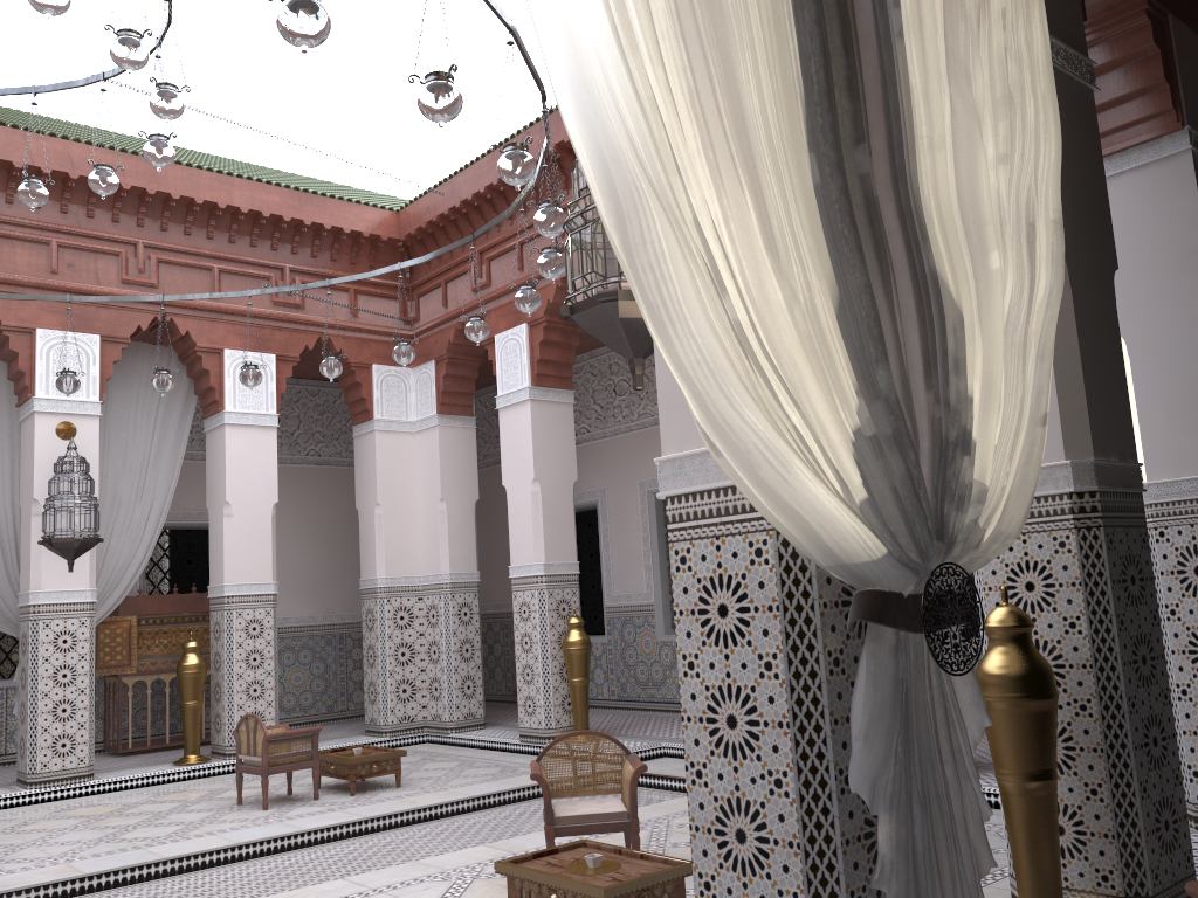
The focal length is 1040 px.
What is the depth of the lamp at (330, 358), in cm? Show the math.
Edges: (329, 287), (323, 376)
Real size ≈ 31.7 cm
Size in pixels = sqrt((329 - 323)^2 + (376 - 287)^2) = 89 px
Depth = focal length * real size / size in pixels = 1040 * 31.7 / 89 = 370.4 cm
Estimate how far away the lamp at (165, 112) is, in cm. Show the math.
Edges: (172, 83), (156, 170)
Real size ≈ 23.4 cm
Size in pixels = sqrt((172 - 156)^2 + (170 - 83)^2) = 88 px
Depth = focal length * real size / size in pixels = 1040 * 23.4 / 88 = 276.5 cm
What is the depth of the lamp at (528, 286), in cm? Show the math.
Edges: (520, 207), (533, 313)
Real size ≈ 30.9 cm
Size in pixels = sqrt((533 - 520)^2 + (313 - 207)^2) = 107 px
Depth = focal length * real size / size in pixels = 1040 * 30.9 / 107 = 300.3 cm
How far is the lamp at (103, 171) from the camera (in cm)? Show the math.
Edges: (105, 88), (100, 198)
Real size ≈ 30.6 cm
Size in pixels = sqrt((105 - 100)^2 + (198 - 88)^2) = 110 px
Depth = focal length * real size / size in pixels = 1040 * 30.6 / 110 = 289.3 cm
